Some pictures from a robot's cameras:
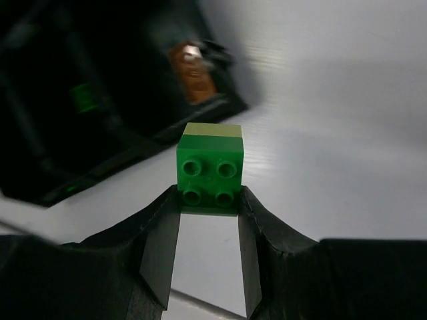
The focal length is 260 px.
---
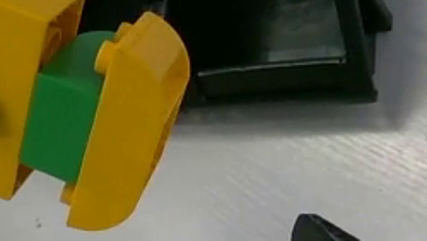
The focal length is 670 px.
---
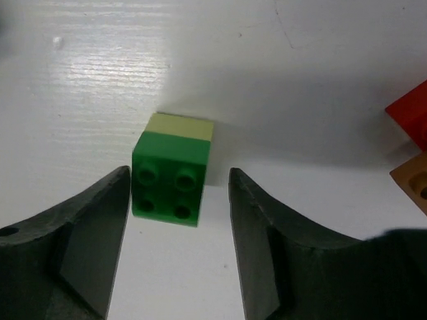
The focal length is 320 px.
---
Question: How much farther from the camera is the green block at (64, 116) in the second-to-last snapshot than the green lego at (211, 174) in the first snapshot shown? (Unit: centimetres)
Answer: 5.5 cm

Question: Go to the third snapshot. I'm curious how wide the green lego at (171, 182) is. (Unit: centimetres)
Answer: ~3.1 cm

